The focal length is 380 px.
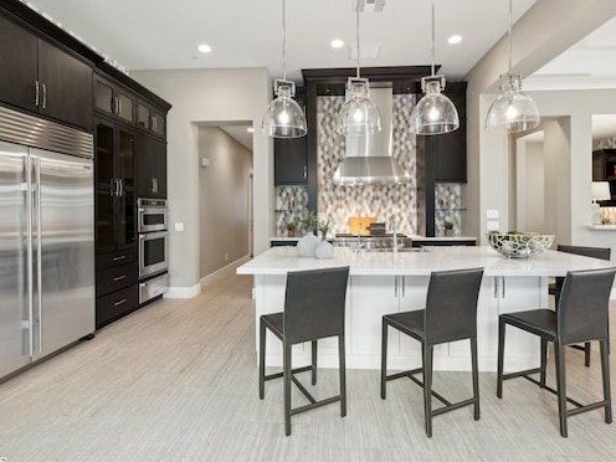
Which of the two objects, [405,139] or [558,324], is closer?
[558,324]

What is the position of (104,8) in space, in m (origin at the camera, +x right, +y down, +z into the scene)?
(-1.98, -2.18, 3.70)

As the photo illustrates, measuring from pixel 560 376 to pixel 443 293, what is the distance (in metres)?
0.75

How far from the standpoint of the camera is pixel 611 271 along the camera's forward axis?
2084 mm

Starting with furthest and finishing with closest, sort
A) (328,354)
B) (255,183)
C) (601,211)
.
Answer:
1. (601,211)
2. (255,183)
3. (328,354)

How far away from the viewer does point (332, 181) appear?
5999 millimetres

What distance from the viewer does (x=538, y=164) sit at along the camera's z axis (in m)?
8.45

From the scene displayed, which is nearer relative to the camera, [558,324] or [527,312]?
[558,324]

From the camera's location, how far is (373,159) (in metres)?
5.60

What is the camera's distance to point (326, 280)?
215cm

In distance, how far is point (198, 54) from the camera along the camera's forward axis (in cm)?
478

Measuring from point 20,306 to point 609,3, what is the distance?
486cm

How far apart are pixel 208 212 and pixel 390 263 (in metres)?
4.65

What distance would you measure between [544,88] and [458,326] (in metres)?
4.49

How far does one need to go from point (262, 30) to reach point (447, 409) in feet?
13.1

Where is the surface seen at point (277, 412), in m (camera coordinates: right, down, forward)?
(-0.18, 1.10, 2.34)

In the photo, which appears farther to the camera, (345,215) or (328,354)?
(345,215)

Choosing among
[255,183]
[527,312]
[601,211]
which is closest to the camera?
[527,312]

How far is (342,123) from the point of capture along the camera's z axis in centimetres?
284

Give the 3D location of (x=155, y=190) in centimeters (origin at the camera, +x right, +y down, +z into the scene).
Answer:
(-201, -54, 507)

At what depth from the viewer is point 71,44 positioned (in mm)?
3338

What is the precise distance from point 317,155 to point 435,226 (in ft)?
6.82

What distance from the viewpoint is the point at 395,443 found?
2.02 meters
